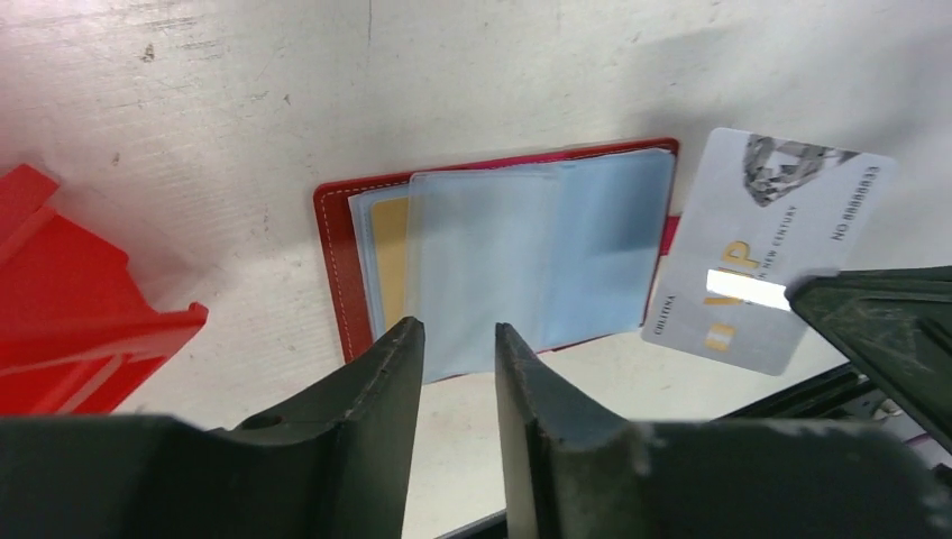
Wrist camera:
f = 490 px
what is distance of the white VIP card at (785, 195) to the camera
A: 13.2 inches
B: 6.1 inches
B

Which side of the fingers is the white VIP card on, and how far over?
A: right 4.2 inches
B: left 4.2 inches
A

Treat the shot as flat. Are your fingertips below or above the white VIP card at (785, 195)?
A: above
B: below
B

